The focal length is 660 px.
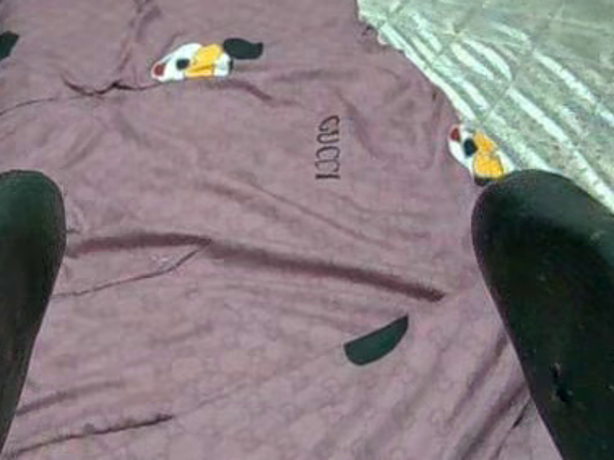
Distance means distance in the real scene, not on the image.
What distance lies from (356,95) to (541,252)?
2.017 feet

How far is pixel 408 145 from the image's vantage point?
62.7cm

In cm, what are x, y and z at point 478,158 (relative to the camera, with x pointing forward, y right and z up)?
(61.7, 15.4, 6.6)

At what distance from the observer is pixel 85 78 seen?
2.302ft

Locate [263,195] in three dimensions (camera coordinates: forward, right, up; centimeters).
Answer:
(56.1, -3.7, 2.9)

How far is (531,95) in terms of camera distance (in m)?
0.743

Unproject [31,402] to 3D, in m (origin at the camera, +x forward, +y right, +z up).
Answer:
(0.414, -0.175, -0.110)

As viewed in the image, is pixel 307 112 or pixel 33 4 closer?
pixel 307 112

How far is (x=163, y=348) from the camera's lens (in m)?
0.450

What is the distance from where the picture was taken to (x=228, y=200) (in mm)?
558

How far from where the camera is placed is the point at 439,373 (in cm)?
40.9

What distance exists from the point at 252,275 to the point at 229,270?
0.018 meters

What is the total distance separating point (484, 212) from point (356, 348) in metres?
0.348

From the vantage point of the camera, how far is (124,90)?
69.1cm

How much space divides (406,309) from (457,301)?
4.9 cm

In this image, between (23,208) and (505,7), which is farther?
(505,7)

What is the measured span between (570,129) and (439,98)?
0.450 ft

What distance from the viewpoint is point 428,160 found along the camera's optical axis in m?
0.610

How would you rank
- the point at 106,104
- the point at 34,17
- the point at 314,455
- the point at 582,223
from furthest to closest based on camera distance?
1. the point at 34,17
2. the point at 106,104
3. the point at 314,455
4. the point at 582,223

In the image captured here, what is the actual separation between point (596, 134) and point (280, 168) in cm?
33.2

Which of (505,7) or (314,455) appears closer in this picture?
(314,455)

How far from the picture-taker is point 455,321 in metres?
0.434

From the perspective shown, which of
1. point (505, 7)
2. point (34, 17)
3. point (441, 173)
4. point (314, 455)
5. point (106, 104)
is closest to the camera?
point (314, 455)
